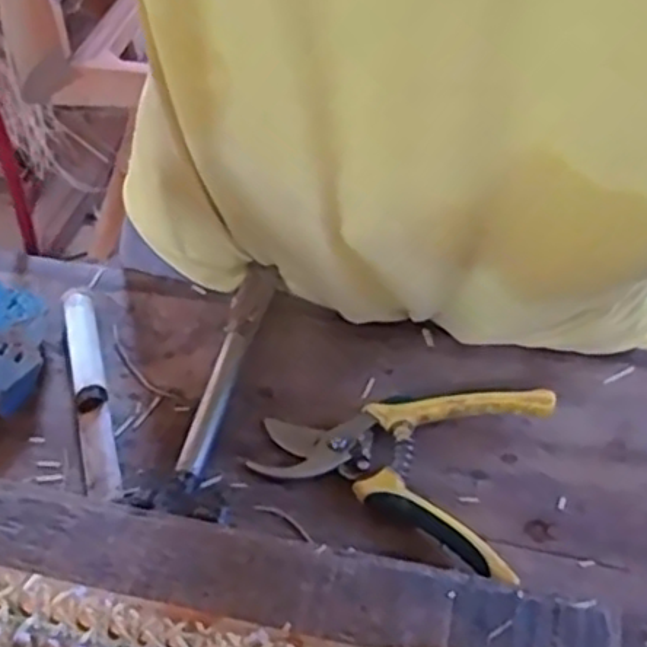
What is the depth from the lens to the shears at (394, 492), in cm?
52.9
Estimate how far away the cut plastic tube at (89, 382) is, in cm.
57.4
